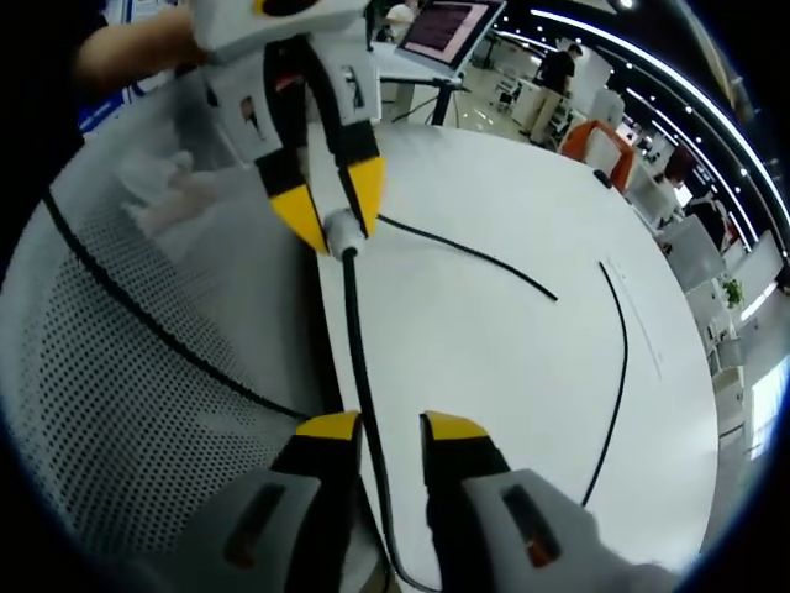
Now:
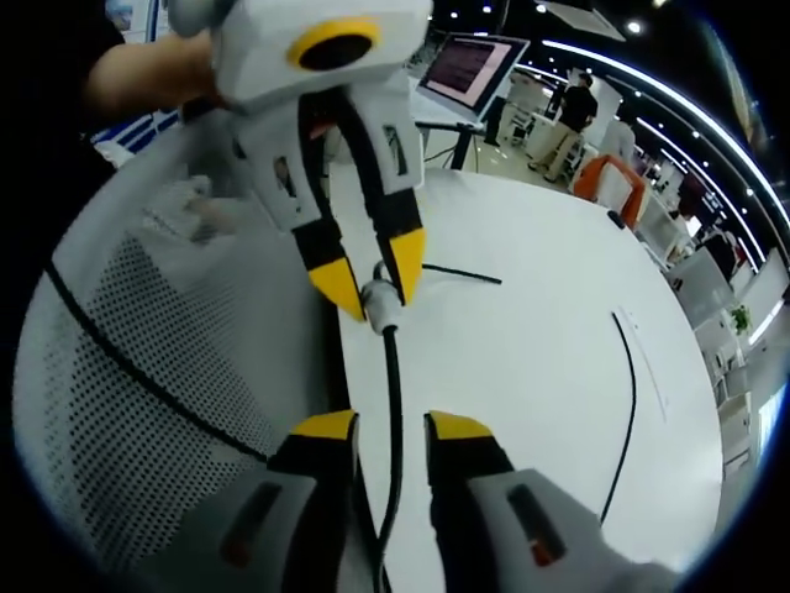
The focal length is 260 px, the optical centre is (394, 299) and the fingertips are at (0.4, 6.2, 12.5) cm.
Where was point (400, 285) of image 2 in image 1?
[360, 214]
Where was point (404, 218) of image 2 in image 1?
[361, 147]
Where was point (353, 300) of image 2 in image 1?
[315, 229]
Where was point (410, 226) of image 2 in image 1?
[367, 154]
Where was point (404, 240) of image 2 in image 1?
[362, 168]
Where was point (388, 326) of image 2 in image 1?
[347, 250]
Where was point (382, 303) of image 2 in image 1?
[341, 228]
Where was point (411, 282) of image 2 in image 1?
[372, 211]
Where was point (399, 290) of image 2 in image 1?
[360, 221]
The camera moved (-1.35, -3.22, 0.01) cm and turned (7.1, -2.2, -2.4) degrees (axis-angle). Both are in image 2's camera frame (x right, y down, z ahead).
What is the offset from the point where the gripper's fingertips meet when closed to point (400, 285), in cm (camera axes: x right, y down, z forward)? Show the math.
Match in image 1: (360, 214)
Lens distortion: too large to triangulate
Estimated depth ≈ 15.0 cm
Right of the camera = (x − centre x) × depth ÷ focal length = (400 − 394) × 15.0 ÷ 260 = 0.3 cm
Down from the camera = (y − centre y) × depth ÷ focal length = (285 − 299) × 15.0 ÷ 260 = -0.8 cm
Offset = (right, down, depth) − fingertips = (0.3, -0.8, 15.0) − (0.4, 6.2, 12.5) = (-0.1, -7.0, 2.5) cm
If I closed now, would that point be between the fingertips? no
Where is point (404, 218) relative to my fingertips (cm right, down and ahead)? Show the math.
Match in image 1: (361, 147)
Lens distortion: too large to triangulate
Estimated depth ≈ 13.1 cm
Right of the camera = (x − centre x) × depth ÷ focal length = (404 − 394) × 13.1 ÷ 260 = 0.5 cm
Down from the camera = (y − centre y) × depth ÷ focal length = (218 − 299) × 13.1 ÷ 260 = -4.1 cm
Offset = (right, down, depth) − fingertips = (0.5, -4.1, 13.1) − (0.4, 6.2, 12.5) = (0.1, -10.3, 0.6) cm
If I closed now, would that point be between the fingertips? no
